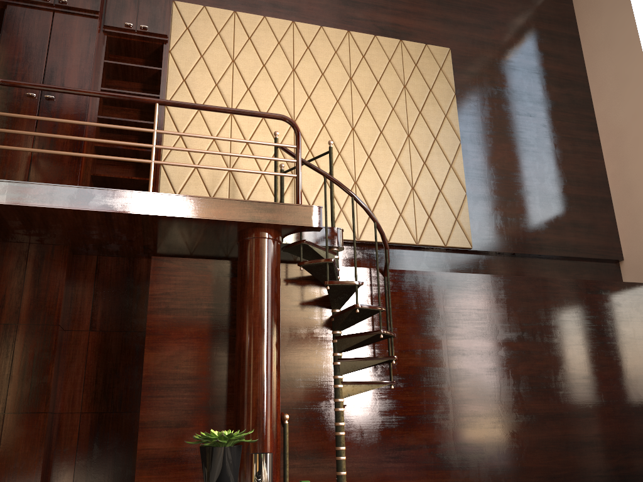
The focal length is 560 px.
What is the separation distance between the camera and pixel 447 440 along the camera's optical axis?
168 inches

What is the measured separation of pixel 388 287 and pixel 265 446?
4.90 ft

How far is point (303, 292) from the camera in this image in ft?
14.1

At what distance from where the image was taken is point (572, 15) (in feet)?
23.0

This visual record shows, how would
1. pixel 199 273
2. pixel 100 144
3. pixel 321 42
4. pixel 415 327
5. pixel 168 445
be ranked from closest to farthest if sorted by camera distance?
pixel 168 445, pixel 199 273, pixel 415 327, pixel 100 144, pixel 321 42

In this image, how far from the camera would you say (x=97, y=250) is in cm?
437

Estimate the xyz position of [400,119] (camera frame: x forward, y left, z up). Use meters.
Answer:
(5.76, -0.82, 1.26)

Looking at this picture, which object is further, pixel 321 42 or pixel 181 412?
pixel 321 42

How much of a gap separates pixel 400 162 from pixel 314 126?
929 mm

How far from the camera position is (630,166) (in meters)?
6.03

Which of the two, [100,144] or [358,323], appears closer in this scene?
[358,323]

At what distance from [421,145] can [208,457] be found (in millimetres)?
4421

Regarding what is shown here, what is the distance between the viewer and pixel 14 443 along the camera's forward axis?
3759 millimetres

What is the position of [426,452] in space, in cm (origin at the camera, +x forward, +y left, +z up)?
(419, -79, -159)

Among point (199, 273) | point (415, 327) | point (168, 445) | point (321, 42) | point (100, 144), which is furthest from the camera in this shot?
point (321, 42)

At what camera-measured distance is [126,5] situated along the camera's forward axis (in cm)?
494

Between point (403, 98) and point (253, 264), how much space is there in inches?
114

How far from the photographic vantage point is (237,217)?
3834mm

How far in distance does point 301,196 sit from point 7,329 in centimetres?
229

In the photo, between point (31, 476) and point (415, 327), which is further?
point (415, 327)

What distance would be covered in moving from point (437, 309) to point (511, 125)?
270 centimetres

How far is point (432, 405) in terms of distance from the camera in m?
4.32

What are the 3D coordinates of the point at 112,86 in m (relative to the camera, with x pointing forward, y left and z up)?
(5.03, 1.89, 1.40)
